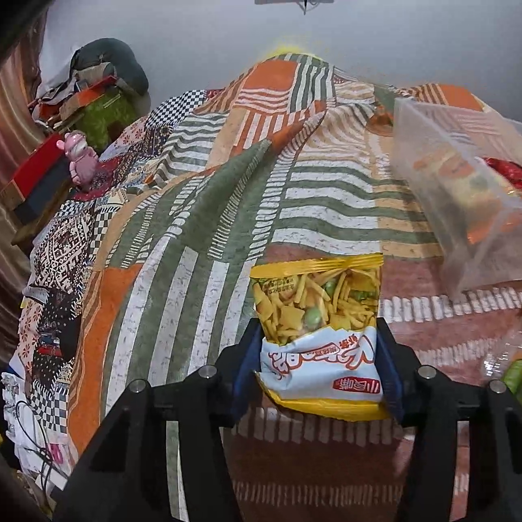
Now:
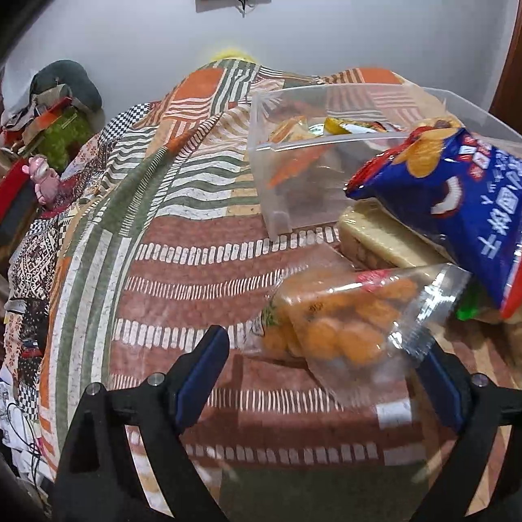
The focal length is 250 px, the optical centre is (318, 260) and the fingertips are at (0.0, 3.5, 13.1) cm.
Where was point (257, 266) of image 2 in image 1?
[442, 334]
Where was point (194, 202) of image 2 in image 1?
[330, 228]
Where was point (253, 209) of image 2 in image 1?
[413, 251]
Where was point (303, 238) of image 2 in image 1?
[485, 301]
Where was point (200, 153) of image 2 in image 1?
[310, 157]
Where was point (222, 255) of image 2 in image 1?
[391, 313]
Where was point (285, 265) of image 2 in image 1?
[478, 336]
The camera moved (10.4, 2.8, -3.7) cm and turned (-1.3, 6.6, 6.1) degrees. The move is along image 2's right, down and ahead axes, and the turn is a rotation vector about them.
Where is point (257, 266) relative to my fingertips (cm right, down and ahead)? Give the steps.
Match in image 1: (442, 334)
Lens distortion: too large to triangulate
Estimated depth ≈ 17.3 cm
Right of the camera = (x - centre x) * depth / focal length = (257 - 318) * 17.3 / 250 = -4.2 cm
Down from the camera = (y - centre y) * depth / focal length = (266 - 260) * 17.3 / 250 = 0.4 cm
From the fingertips = (right, down, depth) - fingertips = (-4.2, 0.4, 17.3) - (0.0, 3.5, 13.1) = (-4.2, -3.1, 4.2) cm
If I closed now, would that point be between the fingertips? no
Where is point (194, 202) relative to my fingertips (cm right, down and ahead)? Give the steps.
Match in image 1: (330, 228)
Lens distortion: too large to triangulate
Estimated depth ≈ 21.5 cm
Right of the camera ≈ -12.0 cm
Down from the camera ≈ -5.7 cm
From the fingertips = (right, down, depth) - fingertips = (-12.0, -5.7, 21.5) - (0.0, 3.5, 13.1) = (-12.0, -9.2, 8.4) cm
If I closed now, would that point be between the fingertips? no
